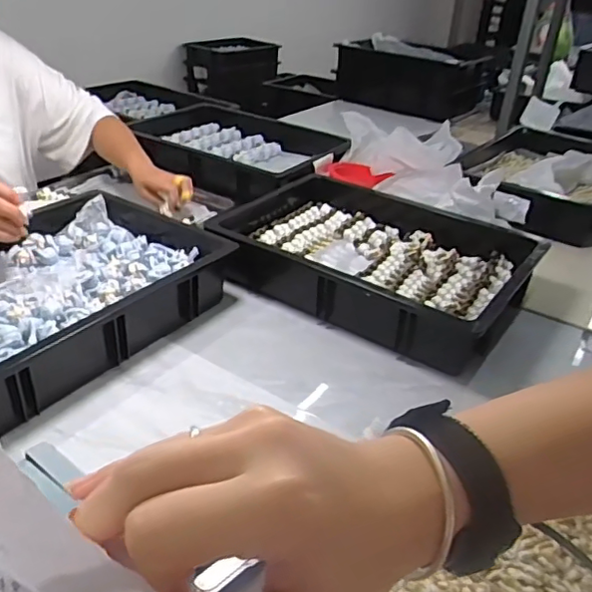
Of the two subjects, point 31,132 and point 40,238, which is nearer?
point 40,238

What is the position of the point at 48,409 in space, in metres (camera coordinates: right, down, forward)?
(-0.282, 0.129, 0.662)

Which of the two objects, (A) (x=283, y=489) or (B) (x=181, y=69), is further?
(B) (x=181, y=69)

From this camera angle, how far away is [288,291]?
827 mm

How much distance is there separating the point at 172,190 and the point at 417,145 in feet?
1.71

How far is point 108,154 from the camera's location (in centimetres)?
109.9

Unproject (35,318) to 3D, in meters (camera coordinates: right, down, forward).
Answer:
(-0.310, 0.027, 0.691)

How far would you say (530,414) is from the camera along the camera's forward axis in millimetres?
318

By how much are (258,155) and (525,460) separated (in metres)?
1.00

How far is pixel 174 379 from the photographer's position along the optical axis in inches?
27.27

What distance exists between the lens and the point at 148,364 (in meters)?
0.72

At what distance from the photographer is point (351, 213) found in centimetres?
101.0

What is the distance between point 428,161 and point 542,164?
204 mm

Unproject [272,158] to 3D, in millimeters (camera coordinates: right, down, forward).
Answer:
(-49, -287, 1217)

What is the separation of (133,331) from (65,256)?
0.803 feet

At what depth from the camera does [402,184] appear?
0.99m

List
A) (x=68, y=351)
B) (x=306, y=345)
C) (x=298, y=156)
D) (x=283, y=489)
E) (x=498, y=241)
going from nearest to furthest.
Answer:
(x=283, y=489), (x=68, y=351), (x=306, y=345), (x=498, y=241), (x=298, y=156)

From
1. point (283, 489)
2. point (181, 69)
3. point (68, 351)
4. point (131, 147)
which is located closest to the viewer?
point (283, 489)

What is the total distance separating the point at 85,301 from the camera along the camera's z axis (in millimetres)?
743

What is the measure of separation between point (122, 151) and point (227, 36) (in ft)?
5.84

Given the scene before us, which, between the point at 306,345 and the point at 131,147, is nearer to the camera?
the point at 306,345

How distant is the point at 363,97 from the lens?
1.67 meters

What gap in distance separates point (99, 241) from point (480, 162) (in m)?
0.78
